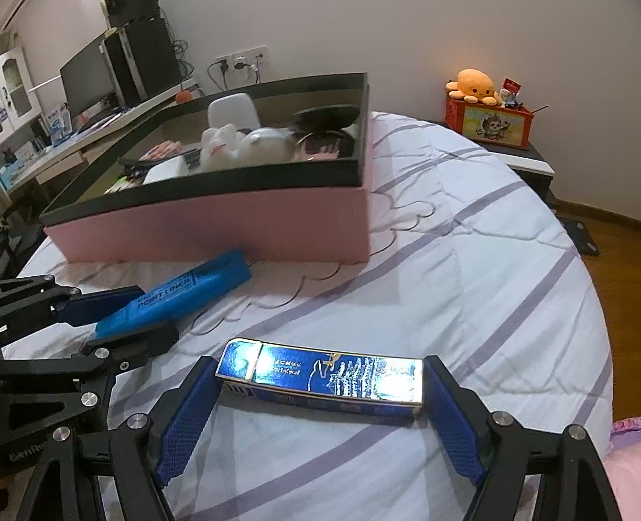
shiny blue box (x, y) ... [323, 377]
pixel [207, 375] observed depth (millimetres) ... 97
